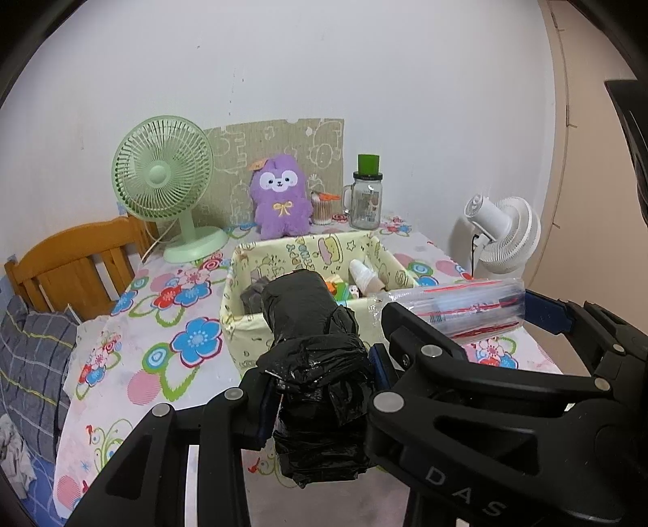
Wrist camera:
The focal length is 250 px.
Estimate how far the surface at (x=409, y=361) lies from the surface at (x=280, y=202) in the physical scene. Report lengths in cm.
52.3
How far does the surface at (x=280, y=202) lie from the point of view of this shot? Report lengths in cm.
54.0
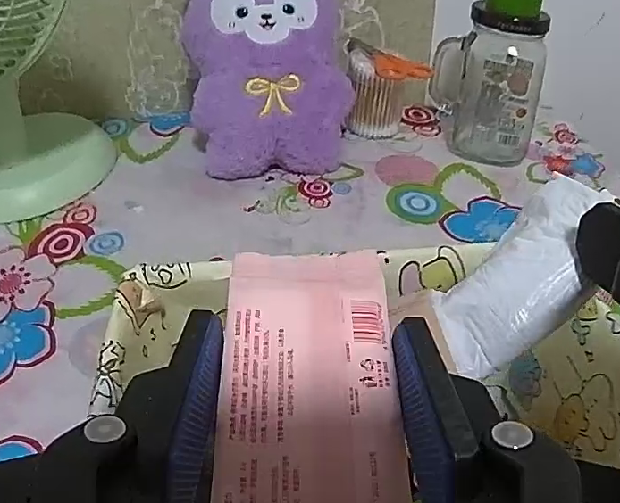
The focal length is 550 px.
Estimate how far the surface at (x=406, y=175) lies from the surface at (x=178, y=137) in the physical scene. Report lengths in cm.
22.1
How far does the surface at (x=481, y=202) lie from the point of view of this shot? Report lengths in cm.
43.7
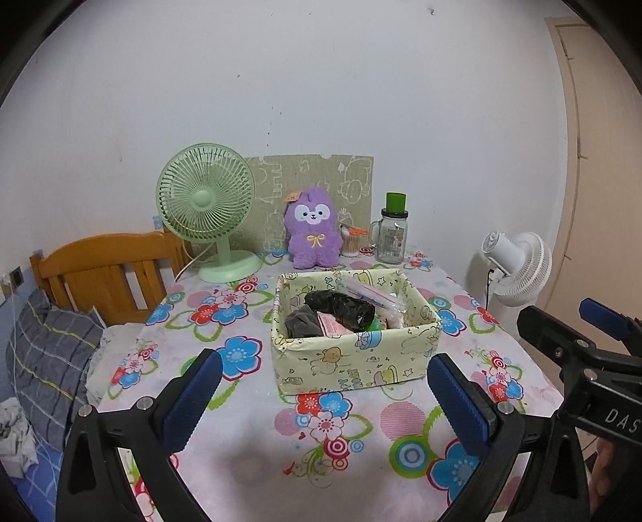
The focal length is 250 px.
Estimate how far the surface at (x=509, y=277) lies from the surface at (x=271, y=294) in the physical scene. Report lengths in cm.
78.0
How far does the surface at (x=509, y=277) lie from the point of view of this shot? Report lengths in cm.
68.7
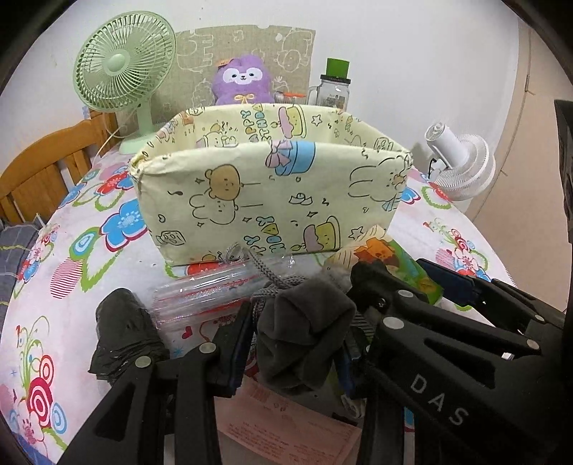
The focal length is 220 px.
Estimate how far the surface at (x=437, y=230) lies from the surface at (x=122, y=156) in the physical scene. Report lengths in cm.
59.1
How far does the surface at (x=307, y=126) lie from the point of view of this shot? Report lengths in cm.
23.7
